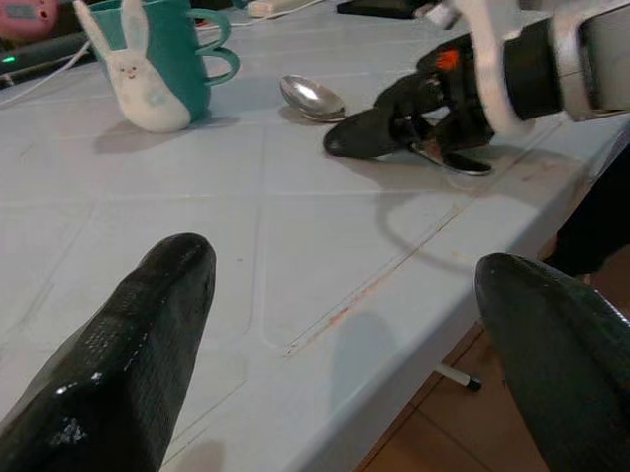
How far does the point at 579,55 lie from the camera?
7.14 inches

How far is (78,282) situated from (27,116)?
0.323 metres

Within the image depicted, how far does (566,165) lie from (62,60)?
0.613 m

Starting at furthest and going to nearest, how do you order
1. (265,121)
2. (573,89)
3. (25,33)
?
(25,33) > (265,121) > (573,89)

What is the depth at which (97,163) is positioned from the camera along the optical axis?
30.8 cm

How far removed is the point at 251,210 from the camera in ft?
0.775

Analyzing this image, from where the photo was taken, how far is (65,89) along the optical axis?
1.576 ft

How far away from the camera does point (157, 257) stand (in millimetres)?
81

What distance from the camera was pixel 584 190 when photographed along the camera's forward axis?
24.7 cm

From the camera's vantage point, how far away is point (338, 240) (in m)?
0.209

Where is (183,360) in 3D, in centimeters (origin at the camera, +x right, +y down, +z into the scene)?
(-2.6, 2.5, 8.0)

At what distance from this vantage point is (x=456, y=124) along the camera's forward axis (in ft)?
0.732

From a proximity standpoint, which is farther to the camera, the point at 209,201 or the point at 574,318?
the point at 209,201

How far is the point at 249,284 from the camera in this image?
0.191m

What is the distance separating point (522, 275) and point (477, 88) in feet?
0.508

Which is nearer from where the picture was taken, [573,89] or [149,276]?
[149,276]

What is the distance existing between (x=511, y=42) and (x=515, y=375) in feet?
0.587

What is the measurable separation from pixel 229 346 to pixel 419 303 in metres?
0.082

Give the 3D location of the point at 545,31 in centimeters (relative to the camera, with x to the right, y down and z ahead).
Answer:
(10.9, -9.7, 18.9)

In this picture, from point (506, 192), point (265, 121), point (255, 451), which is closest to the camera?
point (255, 451)

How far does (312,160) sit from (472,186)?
0.104 m

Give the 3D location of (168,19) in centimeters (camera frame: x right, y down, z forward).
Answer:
(-10.2, -15.1, 27.9)

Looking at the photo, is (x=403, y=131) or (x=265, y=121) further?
(x=265, y=121)
